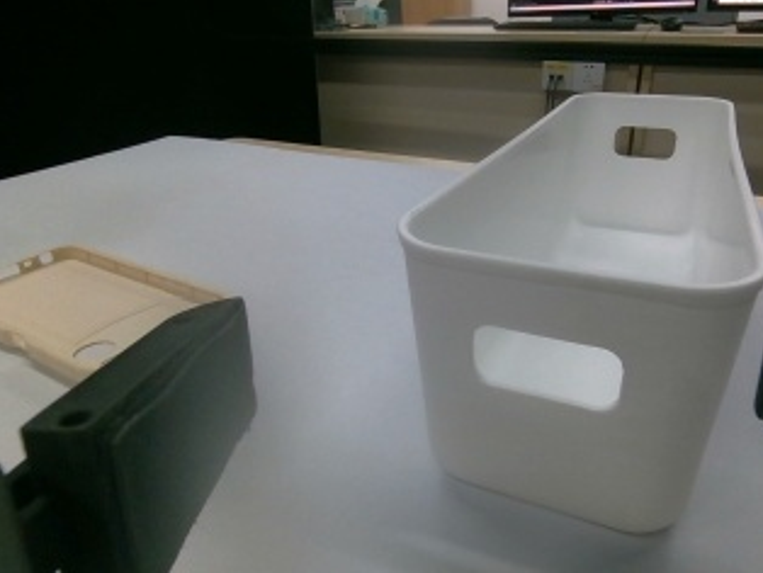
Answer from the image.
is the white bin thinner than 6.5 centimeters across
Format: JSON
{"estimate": false}
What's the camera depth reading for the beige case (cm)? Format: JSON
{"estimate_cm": 30.4}
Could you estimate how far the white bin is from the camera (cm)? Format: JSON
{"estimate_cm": 35.4}
